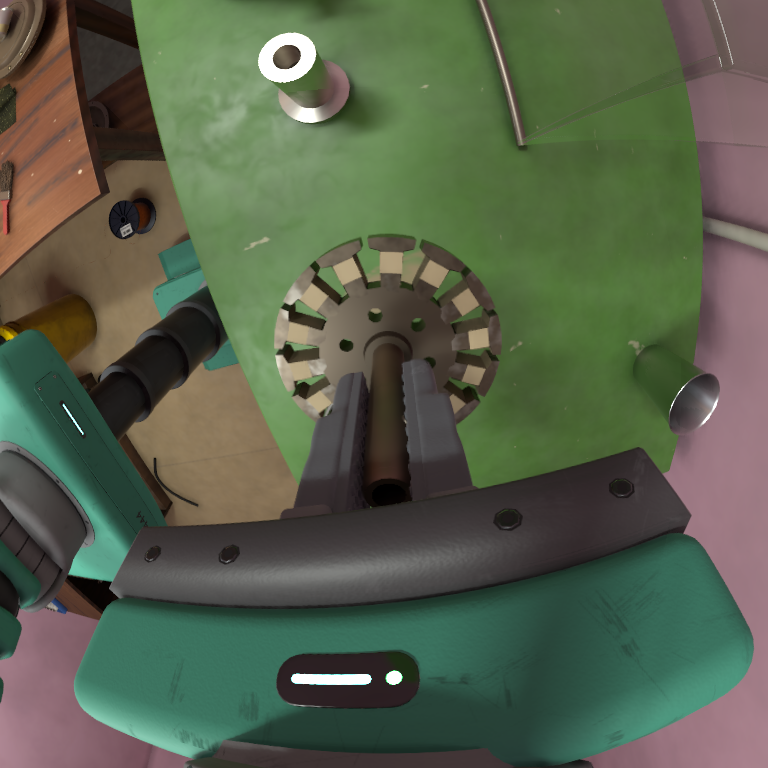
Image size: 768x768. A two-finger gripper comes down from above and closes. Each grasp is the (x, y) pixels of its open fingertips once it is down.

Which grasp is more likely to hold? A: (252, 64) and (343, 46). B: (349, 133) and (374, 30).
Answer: A

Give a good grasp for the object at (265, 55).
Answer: [[268, 100], [337, 53]]

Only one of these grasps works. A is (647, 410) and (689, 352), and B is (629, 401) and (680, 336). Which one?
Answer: A

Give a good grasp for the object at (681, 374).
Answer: [[644, 412], [691, 348]]

